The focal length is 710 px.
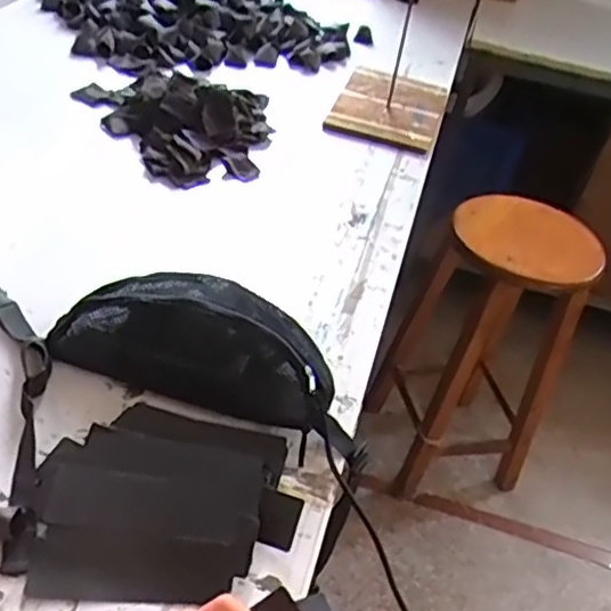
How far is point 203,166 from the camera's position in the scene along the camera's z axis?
1025 mm

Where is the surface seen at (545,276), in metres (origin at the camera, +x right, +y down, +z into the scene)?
(0.414, -0.050, 1.243)

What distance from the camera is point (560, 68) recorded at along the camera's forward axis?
1635 millimetres

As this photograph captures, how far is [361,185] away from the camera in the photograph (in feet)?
3.514

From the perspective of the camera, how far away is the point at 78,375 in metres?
0.696

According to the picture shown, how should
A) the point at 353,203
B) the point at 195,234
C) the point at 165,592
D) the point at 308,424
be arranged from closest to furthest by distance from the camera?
the point at 165,592 → the point at 308,424 → the point at 195,234 → the point at 353,203

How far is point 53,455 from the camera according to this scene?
0.603m

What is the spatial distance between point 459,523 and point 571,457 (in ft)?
1.157

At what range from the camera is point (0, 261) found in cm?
81.5

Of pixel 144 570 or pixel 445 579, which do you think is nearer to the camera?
pixel 144 570

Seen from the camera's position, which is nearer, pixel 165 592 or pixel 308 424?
pixel 165 592

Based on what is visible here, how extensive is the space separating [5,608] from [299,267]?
52.2 cm

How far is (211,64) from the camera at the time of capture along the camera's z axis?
1319 mm

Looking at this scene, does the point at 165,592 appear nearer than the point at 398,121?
Yes

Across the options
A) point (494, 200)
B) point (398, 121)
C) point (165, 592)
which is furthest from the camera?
point (494, 200)

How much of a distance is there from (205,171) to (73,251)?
0.254 meters

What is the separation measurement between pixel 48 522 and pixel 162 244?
1.365ft

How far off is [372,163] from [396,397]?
0.812 metres

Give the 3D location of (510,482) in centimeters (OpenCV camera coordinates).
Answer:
(47.3, 41.1, 164.6)

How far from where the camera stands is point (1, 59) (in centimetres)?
123.1

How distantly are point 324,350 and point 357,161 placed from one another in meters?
0.439

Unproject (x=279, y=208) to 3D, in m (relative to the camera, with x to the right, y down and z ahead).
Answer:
(-0.036, -0.135, 0.990)

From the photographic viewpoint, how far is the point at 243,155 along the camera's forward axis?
1.067m
